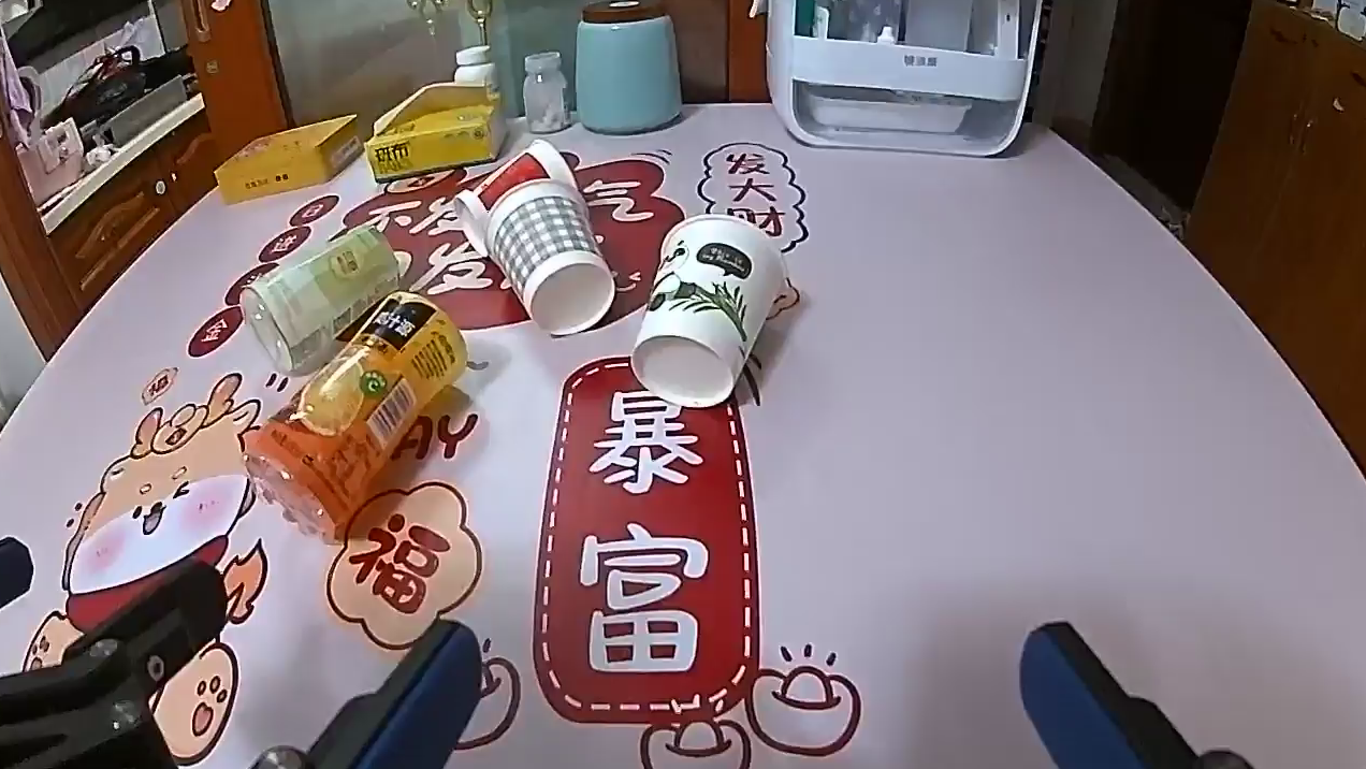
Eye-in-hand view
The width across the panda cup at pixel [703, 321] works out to 6.1 cm.
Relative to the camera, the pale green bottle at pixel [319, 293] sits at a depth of 34.3 cm.
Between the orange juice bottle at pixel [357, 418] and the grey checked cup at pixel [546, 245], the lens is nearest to the orange juice bottle.
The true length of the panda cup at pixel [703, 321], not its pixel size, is 10.4 cm.
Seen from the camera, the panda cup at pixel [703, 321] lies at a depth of 30.8 cm.
